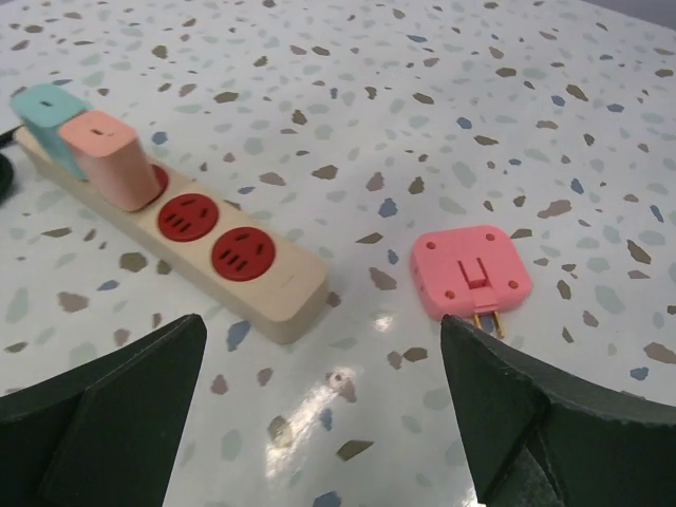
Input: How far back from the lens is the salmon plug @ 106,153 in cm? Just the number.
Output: 21.2
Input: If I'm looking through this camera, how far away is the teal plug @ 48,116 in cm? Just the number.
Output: 22.9
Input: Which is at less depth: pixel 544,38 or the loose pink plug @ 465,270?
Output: loose pink plug @ 465,270
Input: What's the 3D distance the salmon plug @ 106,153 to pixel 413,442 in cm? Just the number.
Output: 21.7
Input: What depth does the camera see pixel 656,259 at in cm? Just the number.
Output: 27.8
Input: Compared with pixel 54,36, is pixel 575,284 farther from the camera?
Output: No.
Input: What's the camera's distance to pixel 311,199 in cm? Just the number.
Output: 29.9
